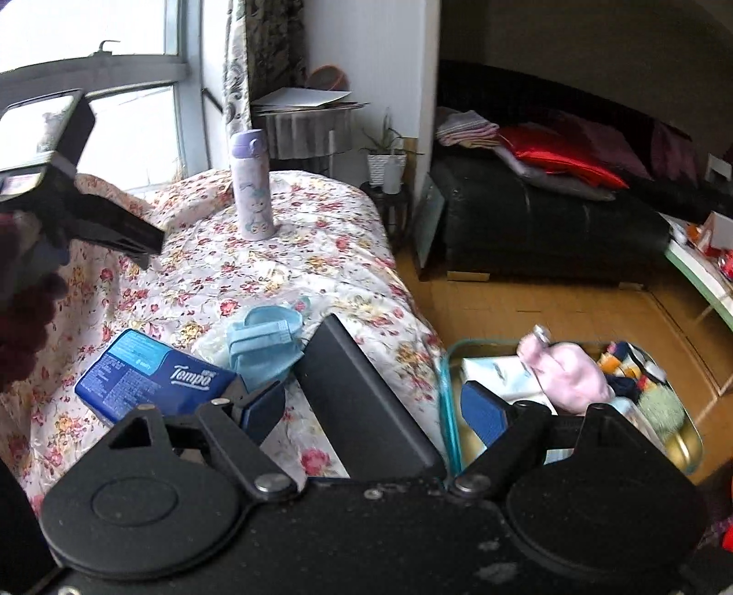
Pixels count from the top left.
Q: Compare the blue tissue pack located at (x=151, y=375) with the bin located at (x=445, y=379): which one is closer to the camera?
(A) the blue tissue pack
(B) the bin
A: A
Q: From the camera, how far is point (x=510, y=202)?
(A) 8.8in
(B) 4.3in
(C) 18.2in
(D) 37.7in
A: D
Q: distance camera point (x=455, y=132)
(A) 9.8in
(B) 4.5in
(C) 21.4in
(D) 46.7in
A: D
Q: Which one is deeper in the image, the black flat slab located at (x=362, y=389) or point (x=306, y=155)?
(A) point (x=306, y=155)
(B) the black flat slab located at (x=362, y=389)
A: A
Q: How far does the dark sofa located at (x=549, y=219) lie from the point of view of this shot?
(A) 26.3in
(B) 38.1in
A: B
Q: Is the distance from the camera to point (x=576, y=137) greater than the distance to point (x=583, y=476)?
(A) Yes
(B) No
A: A
